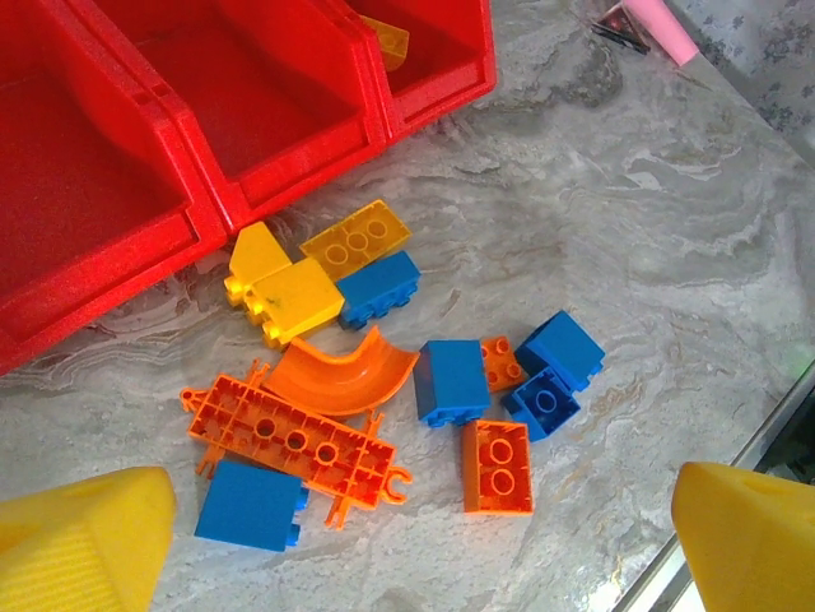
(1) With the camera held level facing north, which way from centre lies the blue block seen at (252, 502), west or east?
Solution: West
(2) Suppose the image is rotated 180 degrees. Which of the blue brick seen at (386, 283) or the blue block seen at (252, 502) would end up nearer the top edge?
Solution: The blue block
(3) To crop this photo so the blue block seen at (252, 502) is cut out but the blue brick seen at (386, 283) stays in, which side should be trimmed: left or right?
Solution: Left
